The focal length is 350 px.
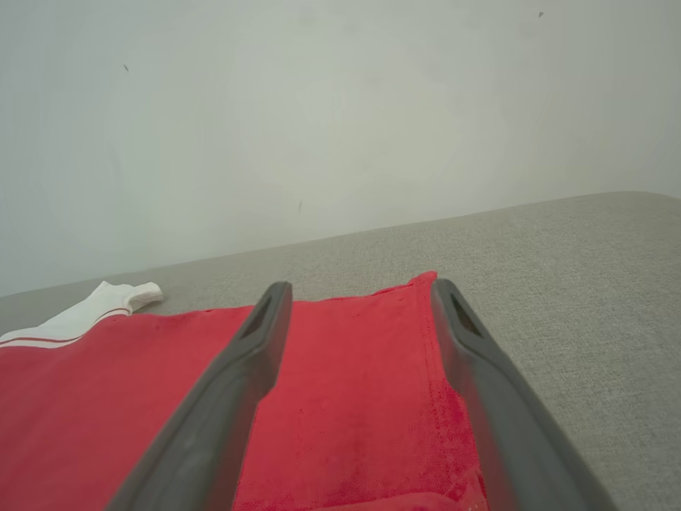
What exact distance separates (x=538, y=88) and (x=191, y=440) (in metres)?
0.598

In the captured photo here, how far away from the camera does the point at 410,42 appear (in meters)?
0.486

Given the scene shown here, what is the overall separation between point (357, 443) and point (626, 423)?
136 mm

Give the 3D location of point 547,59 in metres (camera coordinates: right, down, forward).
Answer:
(0.292, -0.276, 0.472)

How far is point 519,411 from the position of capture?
0.199 feet

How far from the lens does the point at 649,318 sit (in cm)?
20.0

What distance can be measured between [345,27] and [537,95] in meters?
0.290

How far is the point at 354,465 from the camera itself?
0.533 ft

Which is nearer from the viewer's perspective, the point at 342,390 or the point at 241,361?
the point at 241,361

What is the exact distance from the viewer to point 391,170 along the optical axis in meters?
0.563

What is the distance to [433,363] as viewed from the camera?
20.4cm

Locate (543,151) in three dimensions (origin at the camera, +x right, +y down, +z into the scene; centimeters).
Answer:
(32.0, -16.4, 52.3)

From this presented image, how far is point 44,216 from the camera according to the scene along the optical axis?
2.159ft

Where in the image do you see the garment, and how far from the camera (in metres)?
(345, 397), 0.198 metres

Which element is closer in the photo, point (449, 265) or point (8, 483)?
point (8, 483)

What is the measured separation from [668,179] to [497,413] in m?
0.701

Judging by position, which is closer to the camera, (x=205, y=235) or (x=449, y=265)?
(x=449, y=265)

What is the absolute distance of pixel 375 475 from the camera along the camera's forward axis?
0.156 m
